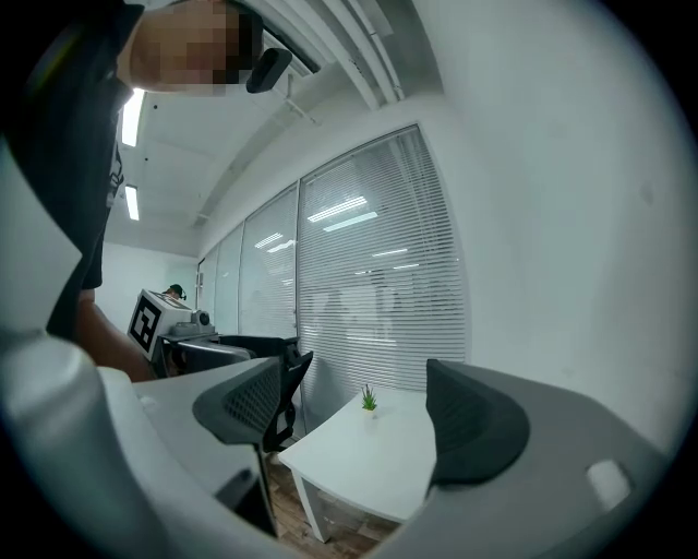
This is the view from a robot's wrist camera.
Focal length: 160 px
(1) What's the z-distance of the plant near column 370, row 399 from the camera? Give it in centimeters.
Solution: 57.0 centimeters, roughly.
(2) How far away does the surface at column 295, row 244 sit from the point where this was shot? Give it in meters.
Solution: Roughly 1.294 meters.
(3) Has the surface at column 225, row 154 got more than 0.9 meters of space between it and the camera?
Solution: Yes.
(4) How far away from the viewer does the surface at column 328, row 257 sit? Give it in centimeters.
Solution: It's about 111.9 centimeters away.
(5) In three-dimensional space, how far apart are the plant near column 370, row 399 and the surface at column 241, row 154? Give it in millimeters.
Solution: The distance is about 3336 millimeters.
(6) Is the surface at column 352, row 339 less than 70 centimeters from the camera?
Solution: No.
